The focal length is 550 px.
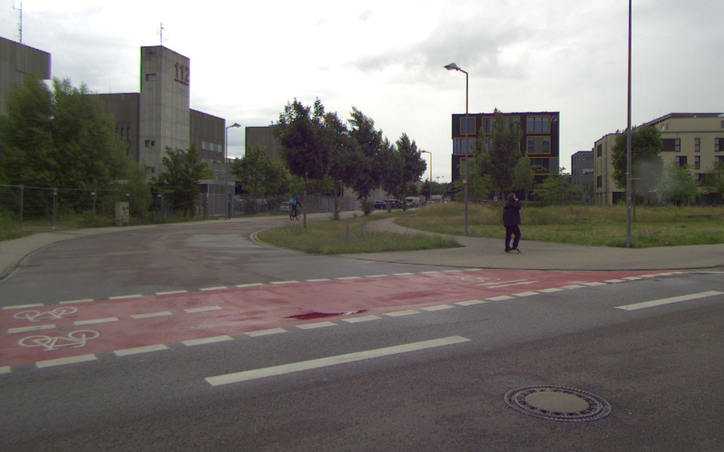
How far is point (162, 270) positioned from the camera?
11833mm

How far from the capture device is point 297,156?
87.5ft

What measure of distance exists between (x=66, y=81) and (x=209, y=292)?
32689mm

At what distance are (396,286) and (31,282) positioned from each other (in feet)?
22.2

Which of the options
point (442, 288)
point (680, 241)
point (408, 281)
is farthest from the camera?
point (680, 241)

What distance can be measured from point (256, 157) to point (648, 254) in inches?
1666

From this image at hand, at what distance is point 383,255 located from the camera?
15513 millimetres

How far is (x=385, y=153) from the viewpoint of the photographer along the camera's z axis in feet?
160

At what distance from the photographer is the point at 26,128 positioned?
107ft

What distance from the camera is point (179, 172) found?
40.7 m

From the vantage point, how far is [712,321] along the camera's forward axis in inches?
269

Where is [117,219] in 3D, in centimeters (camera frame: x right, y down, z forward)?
(-1382, -41, 3208)

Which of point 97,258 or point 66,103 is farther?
point 66,103

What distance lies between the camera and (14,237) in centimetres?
2037

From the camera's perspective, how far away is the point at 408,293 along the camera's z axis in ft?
29.4

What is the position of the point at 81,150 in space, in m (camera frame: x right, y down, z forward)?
(-16.36, -4.27, 32.97)

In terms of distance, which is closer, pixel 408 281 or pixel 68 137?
pixel 408 281

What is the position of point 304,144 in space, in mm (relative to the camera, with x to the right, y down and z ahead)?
(-2763, -3849, 26976)

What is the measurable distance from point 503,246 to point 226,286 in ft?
31.9

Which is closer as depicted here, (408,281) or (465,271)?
(408,281)

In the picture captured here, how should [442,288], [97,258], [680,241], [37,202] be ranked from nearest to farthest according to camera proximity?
1. [442,288]
2. [97,258]
3. [680,241]
4. [37,202]

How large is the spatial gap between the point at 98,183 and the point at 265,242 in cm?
2010

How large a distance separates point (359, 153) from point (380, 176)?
40.5 ft
